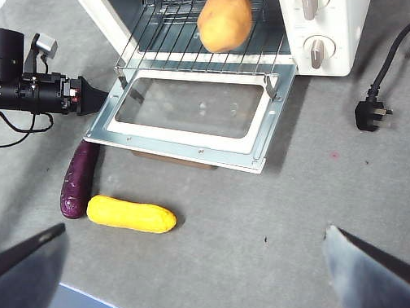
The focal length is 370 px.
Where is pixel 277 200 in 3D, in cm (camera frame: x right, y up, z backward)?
(9.0, -5.7, -45.3)

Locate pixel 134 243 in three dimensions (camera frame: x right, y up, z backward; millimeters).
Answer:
(-96, -120, -490)

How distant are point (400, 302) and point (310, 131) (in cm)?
40.9

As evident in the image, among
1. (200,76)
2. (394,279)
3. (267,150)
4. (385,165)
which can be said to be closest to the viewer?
(394,279)

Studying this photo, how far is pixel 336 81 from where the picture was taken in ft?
1.674

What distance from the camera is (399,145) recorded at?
435mm

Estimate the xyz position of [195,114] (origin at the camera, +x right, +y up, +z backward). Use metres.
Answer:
(-0.015, 0.062, -0.571)

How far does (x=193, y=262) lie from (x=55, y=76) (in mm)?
350

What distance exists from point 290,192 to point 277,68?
17.4 cm

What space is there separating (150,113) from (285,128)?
225 mm

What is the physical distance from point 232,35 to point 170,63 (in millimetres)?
169

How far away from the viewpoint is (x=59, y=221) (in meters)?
0.552

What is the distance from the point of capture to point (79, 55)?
0.754 meters

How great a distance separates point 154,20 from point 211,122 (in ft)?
0.731

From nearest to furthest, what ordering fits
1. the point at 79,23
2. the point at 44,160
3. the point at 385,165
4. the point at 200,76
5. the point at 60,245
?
the point at 60,245
the point at 385,165
the point at 200,76
the point at 44,160
the point at 79,23

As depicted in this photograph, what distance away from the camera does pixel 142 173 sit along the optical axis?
0.547m

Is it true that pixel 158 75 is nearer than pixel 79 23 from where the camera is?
Yes

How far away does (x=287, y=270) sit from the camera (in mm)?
408

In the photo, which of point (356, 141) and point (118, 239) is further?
point (118, 239)

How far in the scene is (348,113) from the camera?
47.9 cm

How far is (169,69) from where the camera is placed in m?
0.597

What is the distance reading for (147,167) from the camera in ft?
1.805

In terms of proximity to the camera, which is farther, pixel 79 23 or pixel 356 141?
pixel 79 23
